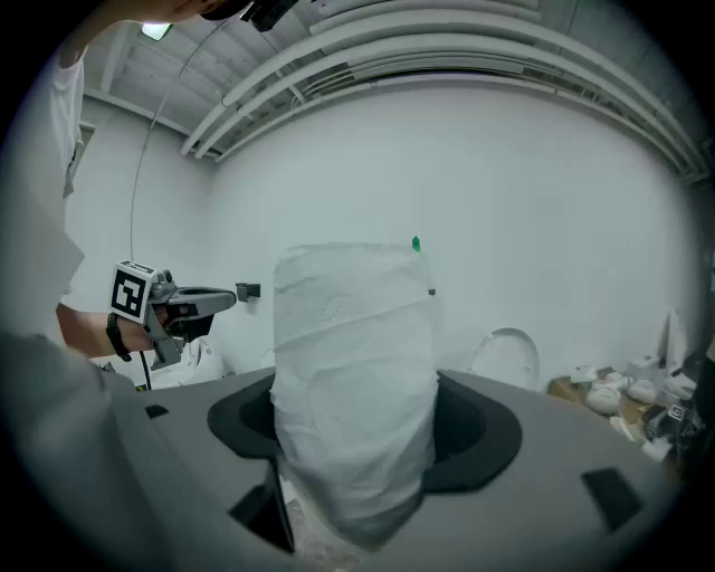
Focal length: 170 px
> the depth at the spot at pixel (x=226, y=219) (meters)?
1.345 meters
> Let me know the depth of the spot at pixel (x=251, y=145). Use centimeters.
128.4 centimeters
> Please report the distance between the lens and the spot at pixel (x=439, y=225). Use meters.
0.742 meters
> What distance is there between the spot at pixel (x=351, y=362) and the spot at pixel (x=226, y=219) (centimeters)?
193.1 centimeters
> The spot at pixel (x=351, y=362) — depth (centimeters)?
7.3 centimeters
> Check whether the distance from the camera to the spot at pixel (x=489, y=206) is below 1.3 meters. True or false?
true
